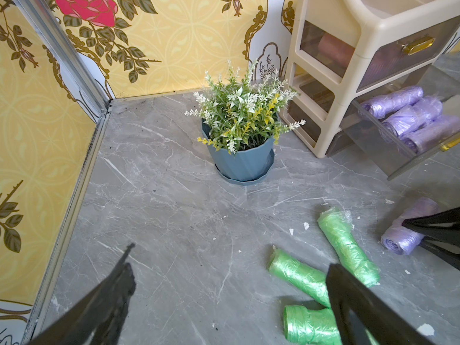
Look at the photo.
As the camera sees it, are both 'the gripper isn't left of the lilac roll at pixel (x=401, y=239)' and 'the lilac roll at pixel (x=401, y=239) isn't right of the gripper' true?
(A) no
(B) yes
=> A
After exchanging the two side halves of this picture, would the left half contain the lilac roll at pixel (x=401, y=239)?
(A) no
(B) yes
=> B
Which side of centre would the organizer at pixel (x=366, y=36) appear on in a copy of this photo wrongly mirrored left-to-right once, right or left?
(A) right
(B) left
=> B
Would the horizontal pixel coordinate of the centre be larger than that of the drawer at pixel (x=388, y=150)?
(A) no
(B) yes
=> A
